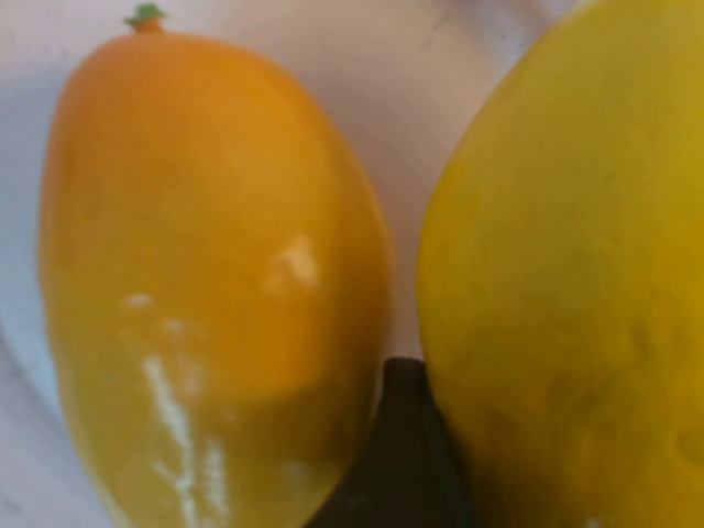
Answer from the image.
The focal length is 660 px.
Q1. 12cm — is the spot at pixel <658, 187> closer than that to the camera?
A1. Yep

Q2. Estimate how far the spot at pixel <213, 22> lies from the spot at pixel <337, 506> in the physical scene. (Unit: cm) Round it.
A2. Just about 12cm.

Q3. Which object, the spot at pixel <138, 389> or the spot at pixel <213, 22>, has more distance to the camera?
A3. The spot at pixel <213, 22> is the farther one.

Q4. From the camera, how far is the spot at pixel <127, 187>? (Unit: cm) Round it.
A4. That's 11cm.

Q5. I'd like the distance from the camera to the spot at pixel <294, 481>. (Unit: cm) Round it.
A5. It's about 11cm away.

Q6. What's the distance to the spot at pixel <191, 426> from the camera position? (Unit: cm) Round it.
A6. Close to 11cm.

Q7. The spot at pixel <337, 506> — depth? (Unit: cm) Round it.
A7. It's about 7cm away.

